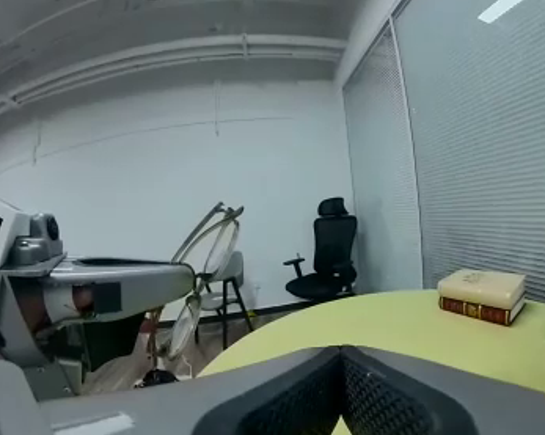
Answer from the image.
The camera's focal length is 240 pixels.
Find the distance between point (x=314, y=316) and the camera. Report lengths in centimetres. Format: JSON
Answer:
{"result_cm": 72.7}
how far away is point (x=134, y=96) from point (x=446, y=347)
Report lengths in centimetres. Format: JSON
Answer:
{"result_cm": 347.2}
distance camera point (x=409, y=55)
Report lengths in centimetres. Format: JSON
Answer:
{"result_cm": 111.7}
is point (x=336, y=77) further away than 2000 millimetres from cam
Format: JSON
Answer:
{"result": true}
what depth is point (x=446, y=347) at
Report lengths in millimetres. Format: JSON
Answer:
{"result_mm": 387}
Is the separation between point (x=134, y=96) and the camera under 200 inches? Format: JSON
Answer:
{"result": true}
